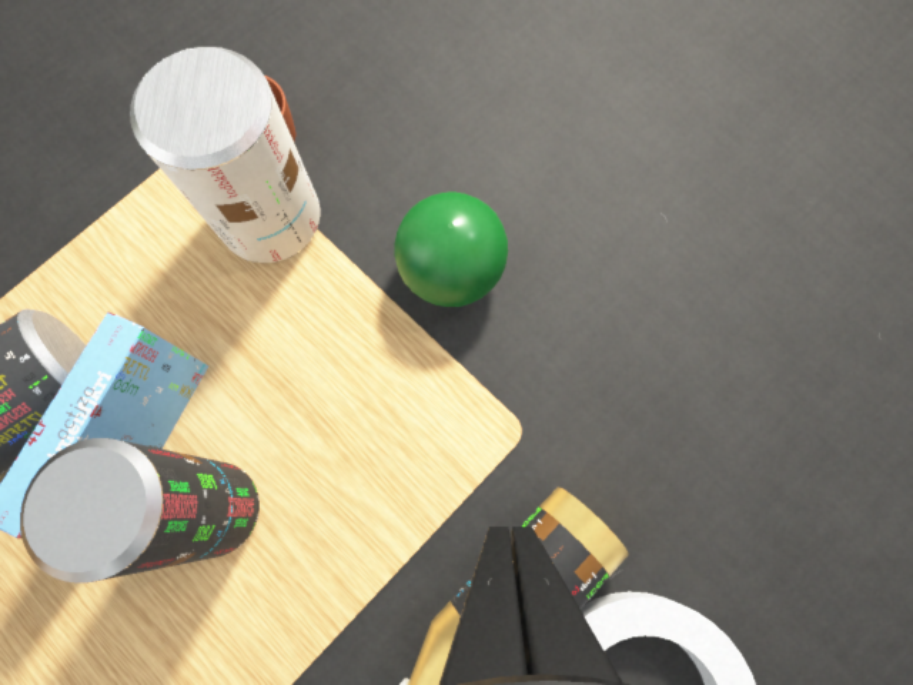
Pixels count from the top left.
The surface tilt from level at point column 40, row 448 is 0 deg.
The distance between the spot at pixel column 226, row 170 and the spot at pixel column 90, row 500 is 15 centimeters.
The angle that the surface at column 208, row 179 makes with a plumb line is 0 deg.
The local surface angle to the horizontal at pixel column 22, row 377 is 23 deg.
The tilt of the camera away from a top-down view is 15 deg.
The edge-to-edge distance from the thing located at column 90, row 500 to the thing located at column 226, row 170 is 12 centimeters.
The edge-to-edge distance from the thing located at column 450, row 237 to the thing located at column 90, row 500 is 14 centimeters.
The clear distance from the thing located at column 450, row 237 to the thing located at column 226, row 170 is 6 centimeters.
